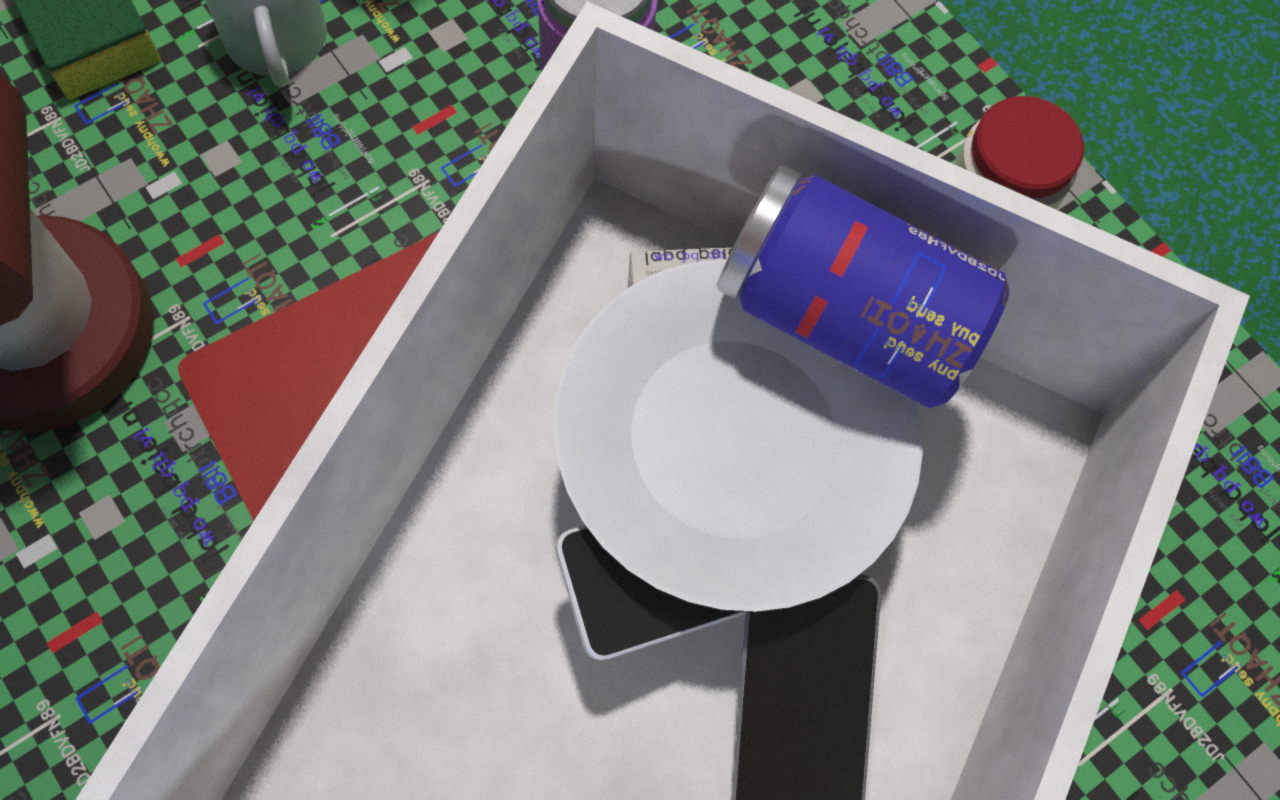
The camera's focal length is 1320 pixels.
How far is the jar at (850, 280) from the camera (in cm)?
69.7
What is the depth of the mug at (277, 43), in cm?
89.8
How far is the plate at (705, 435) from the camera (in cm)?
74.6
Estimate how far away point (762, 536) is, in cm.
74.7
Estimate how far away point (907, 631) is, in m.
0.800
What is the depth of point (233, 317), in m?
0.861
